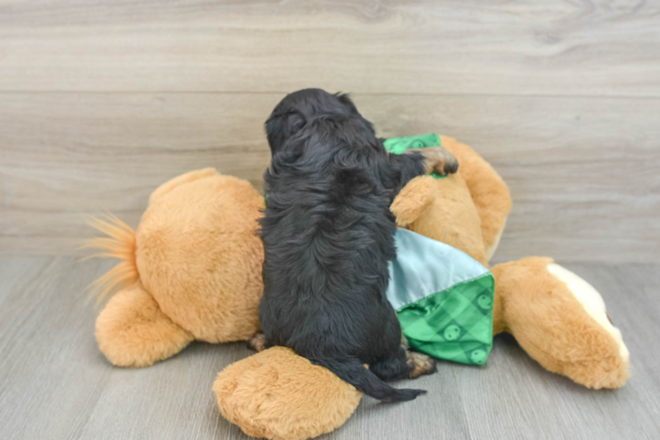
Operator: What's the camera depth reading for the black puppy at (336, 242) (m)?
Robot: About 0.499 m.
